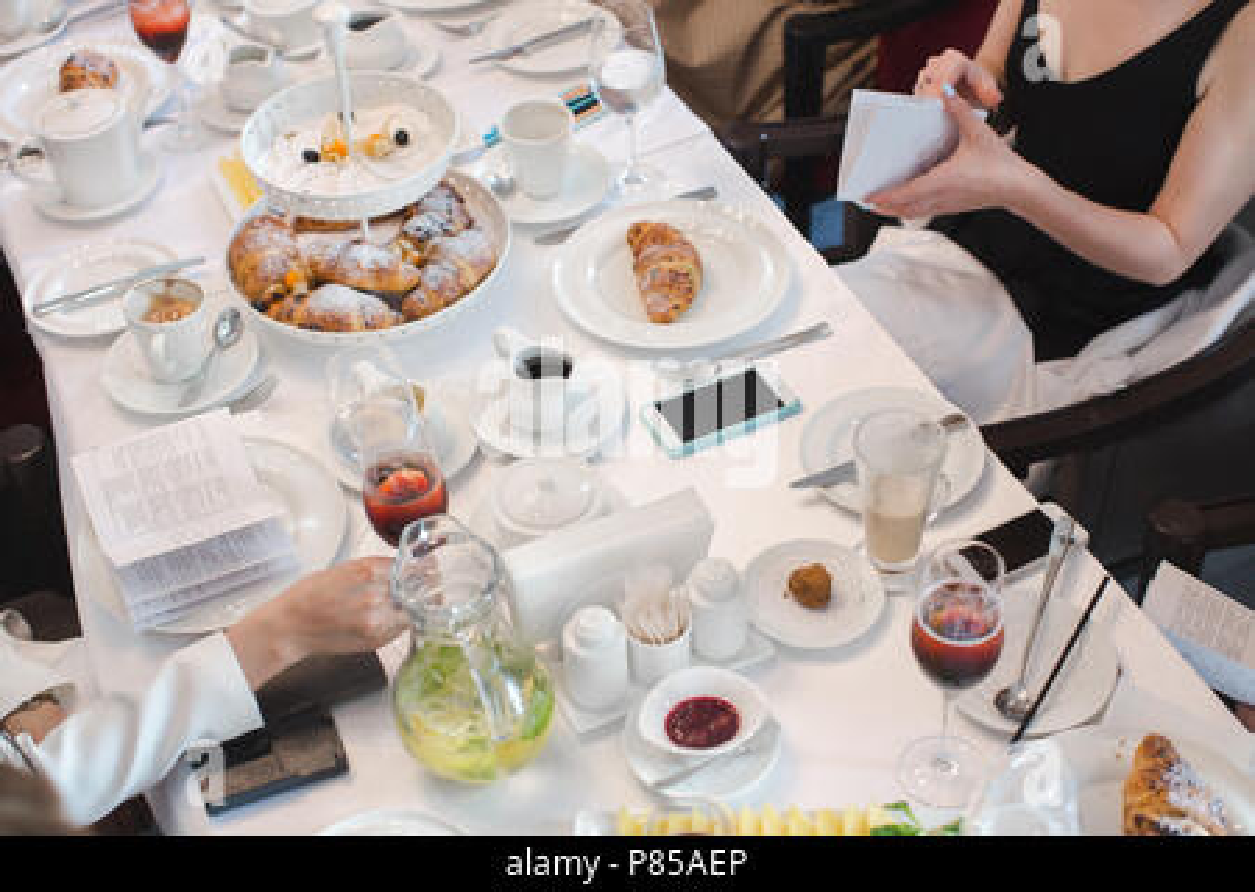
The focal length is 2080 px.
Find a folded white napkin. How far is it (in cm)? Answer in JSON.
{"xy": [601, 561], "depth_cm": 167.4}
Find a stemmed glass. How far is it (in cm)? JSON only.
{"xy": [955, 662], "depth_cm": 160.8}
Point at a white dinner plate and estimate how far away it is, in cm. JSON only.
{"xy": [297, 517], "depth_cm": 189.3}
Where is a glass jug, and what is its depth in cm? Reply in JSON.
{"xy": [464, 659], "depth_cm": 162.0}
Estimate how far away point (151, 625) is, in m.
1.78
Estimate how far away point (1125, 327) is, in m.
2.25
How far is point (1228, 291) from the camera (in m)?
2.21
